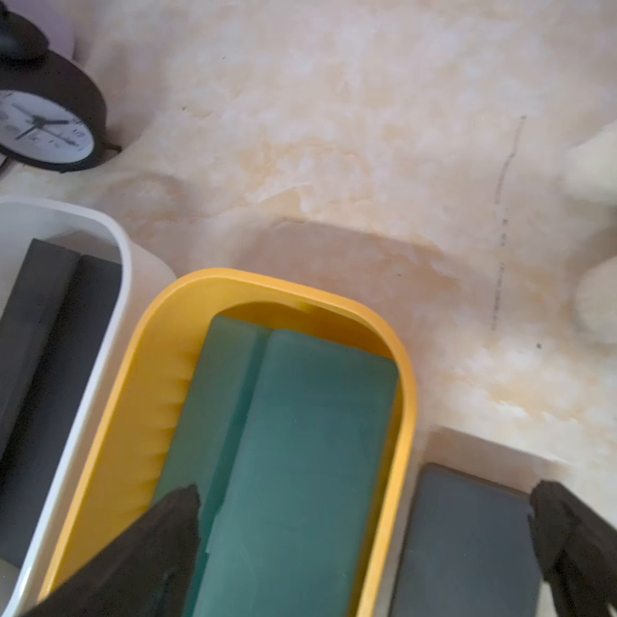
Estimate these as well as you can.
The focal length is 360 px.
Query: Right or left: which way to slide the gripper toward the loose black case at column 465, row 550?
Result: Right.
Query: From the camera, how far is the loose black case at column 465, row 550? A rough figure will do.
Result: Approximately 7in.
Query: Looking through the gripper camera, what's the vertical distance between the gripper's aim line and the loose black case at column 465, row 550? A rough figure will do.
Result: Down by 4in.
